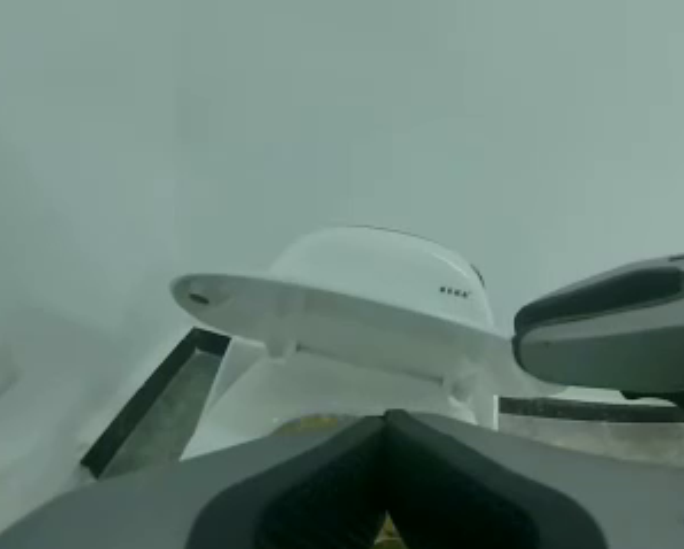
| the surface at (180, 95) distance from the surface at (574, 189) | 0.920 metres. |
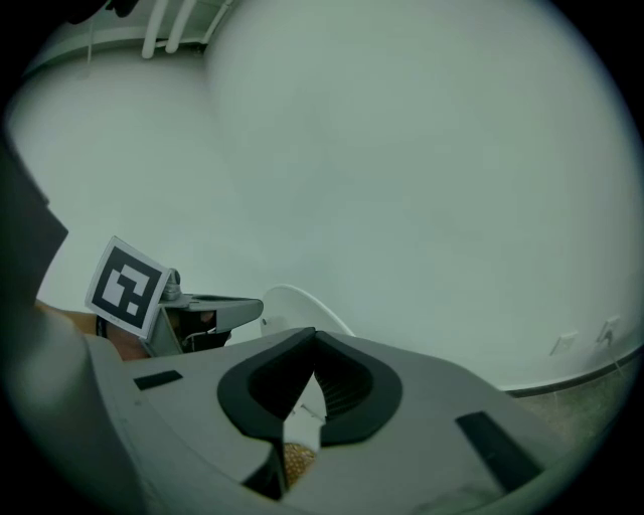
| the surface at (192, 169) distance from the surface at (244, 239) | 0.429 metres. |
